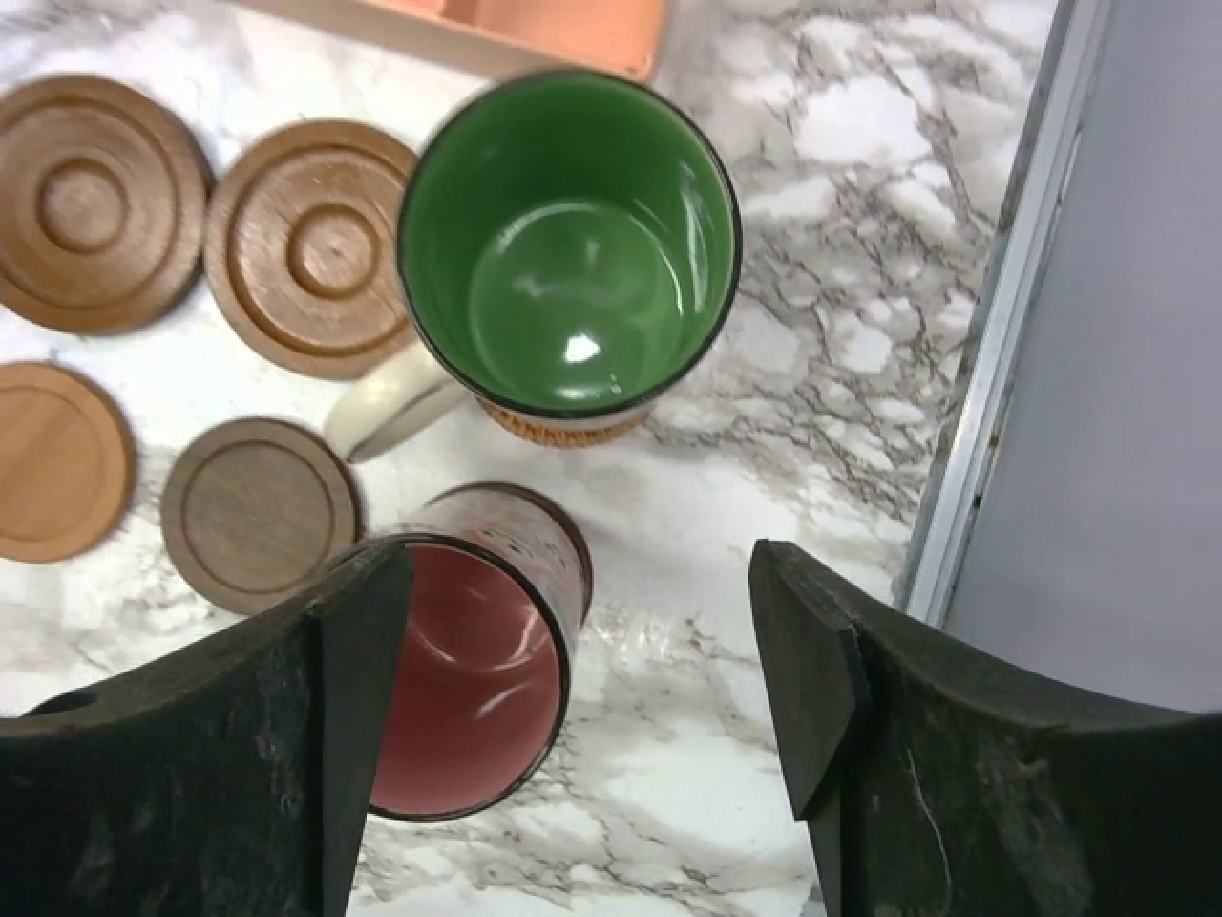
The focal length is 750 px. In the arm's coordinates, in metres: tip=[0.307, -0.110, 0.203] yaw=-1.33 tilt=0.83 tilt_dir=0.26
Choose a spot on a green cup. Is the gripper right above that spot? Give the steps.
Green cup: at (569, 228)
Spot straight below the gripper: (598, 481)
Error right in the image ≈ -0.011 m
Error up in the image ≈ 0.108 m
Image right, in the arm's axes = (cos(yaw), sin(yaw)) = (cos(-1.33), sin(-1.33)) = (0.238, -0.971)
Image up, in the arm's axes = (-sin(yaw), cos(yaw)) = (0.971, 0.238)
Move = error right × image right + error up × image up = -0.011 × (0.238, -0.971) + 0.108 × (0.971, 0.238) = (0.102, 0.036) m
New position = tip + move = (0.307, -0.110) + (0.102, 0.036) = (0.409, -0.074) m
Distance to move = √(0.102² + 0.036²) = 0.108 m
Lined up (within 0.02 m)? 0.108 ≥ 0.02, so no
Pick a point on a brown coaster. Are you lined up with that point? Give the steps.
Brown coaster: at (104, 172)
Spot straight below the gripper: (598, 481)
Error right in the image ≈ -0.212 m
Error up in the image ≈ 0.133 m
Image right, in the arm's axes = (cos(yaw), sin(yaw)) = (cos(-1.33), sin(-1.33)) = (0.238, -0.971)
Image up, in the arm's axes = (-sin(yaw), cos(yaw)) = (0.971, 0.238)
Move = error right × image right + error up × image up = -0.212 × (0.238, -0.971) + 0.133 × (0.971, 0.238) = (0.079, 0.238) m
New position = tip + move = (0.307, -0.110) + (0.079, 0.238) = (0.386, 0.128) m
Distance to move = √(0.079² + 0.238²) = 0.251 m
Lined up (within 0.02 m)? 0.251 ≥ 0.02, so no
